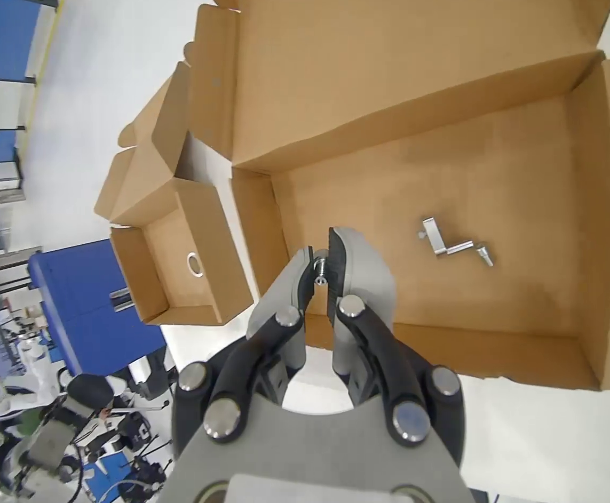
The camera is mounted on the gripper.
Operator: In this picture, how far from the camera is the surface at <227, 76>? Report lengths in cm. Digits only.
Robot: 28.3
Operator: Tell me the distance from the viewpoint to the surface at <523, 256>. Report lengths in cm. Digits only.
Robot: 20.8
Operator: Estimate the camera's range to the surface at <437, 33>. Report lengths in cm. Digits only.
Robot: 15.9
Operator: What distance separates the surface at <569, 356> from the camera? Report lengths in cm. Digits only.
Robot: 18.7
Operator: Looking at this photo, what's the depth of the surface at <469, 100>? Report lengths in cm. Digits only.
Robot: 17.5
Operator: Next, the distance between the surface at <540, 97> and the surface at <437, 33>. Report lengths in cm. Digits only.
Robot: 9.4
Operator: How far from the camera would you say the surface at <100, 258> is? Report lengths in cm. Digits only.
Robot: 127.0
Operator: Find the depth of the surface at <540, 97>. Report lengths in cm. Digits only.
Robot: 17.3
